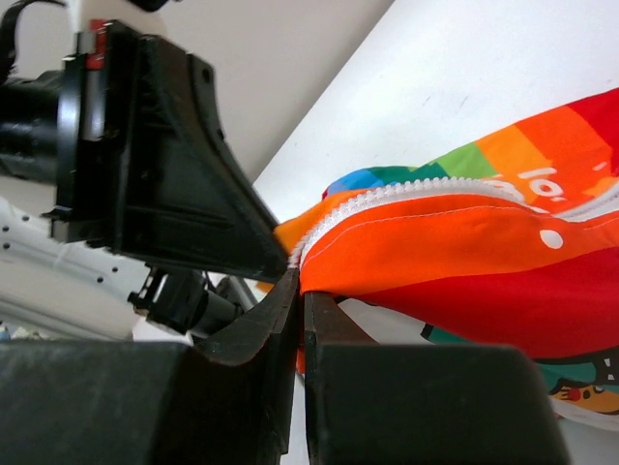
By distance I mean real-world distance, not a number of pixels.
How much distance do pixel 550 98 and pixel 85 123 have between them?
1.377ft

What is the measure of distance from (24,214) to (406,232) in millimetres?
462

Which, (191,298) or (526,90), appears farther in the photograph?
(191,298)

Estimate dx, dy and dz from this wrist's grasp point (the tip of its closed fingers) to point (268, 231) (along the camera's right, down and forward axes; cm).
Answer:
(-1.7, -1.8, 2.4)

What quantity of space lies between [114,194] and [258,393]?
0.154 meters

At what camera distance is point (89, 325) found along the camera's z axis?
73.9 cm

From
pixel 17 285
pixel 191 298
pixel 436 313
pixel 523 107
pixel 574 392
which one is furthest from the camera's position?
pixel 17 285

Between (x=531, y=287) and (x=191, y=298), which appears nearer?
(x=531, y=287)

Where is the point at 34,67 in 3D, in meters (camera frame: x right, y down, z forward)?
(-0.412, -0.235, 0.545)

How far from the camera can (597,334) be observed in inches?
4.82

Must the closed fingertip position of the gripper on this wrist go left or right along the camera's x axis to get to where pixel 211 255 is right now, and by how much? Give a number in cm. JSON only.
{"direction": "left", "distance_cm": 4.4}

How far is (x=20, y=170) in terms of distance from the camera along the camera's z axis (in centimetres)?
19.5

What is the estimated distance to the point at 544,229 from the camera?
130 mm

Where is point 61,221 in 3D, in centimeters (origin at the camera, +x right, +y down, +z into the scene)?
(-10.8, -0.3, 15.8)

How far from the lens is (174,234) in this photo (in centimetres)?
17.9

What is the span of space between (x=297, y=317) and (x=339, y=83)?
733 millimetres

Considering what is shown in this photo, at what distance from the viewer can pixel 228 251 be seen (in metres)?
0.176

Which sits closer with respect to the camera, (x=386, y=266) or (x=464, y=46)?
(x=386, y=266)

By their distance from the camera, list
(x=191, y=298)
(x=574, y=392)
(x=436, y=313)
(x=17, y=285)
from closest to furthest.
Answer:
(x=436, y=313) < (x=574, y=392) < (x=191, y=298) < (x=17, y=285)

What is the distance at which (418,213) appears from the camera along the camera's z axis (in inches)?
4.94

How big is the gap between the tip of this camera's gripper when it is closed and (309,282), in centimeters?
2.6

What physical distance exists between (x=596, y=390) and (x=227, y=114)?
0.711 m

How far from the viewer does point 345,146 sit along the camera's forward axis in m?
0.614

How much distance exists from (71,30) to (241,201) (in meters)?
0.577

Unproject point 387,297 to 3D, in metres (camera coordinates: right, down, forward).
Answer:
(0.021, 0.021, 0.115)

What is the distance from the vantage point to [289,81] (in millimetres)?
767

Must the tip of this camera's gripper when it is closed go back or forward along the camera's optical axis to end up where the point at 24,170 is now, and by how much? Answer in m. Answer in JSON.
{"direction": "forward", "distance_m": 0.045}
